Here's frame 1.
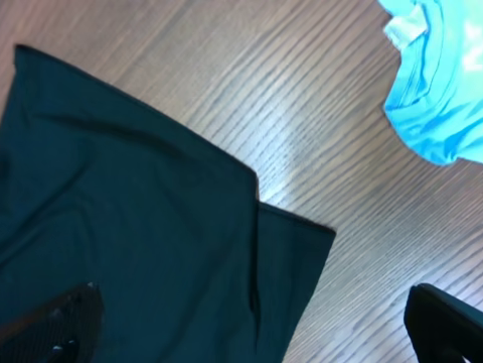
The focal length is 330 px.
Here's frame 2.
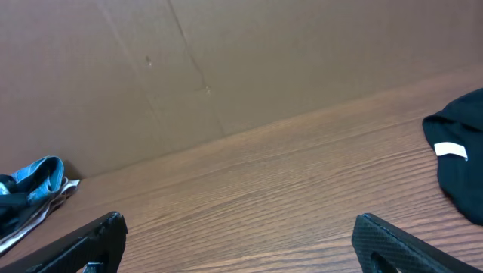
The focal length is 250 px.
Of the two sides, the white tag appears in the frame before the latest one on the right.
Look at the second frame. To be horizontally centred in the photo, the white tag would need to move left.
